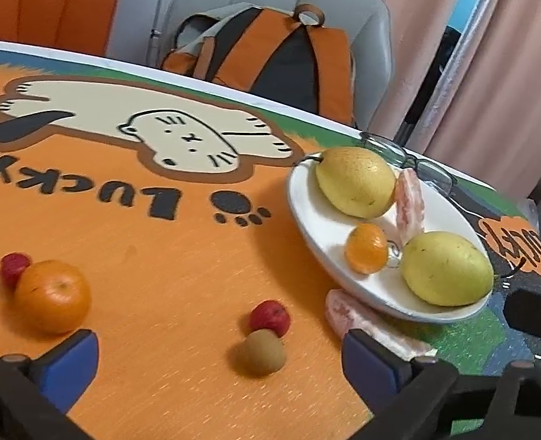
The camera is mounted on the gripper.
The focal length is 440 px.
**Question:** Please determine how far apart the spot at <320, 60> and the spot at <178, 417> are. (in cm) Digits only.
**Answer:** 70.0

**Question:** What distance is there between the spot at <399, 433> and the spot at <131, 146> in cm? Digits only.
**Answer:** 37.6

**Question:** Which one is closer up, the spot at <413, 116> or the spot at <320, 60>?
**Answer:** spot at <320, 60>

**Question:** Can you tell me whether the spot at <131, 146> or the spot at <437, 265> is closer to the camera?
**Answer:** spot at <437, 265>

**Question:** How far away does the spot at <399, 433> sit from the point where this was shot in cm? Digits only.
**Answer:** 6.9

